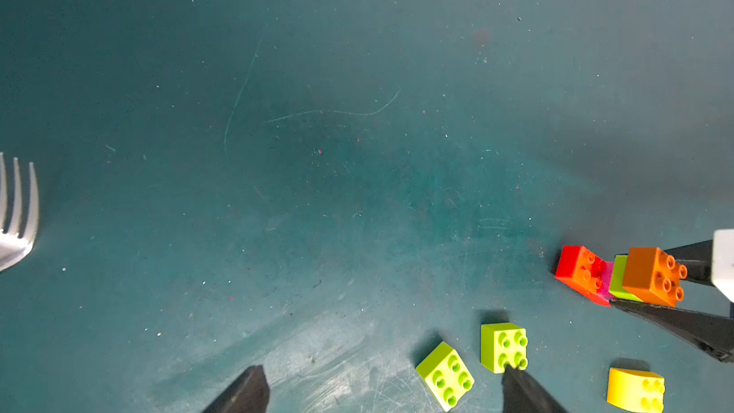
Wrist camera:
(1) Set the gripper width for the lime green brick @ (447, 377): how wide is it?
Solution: 3.2 cm
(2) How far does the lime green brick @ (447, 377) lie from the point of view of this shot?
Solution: 23.1 cm
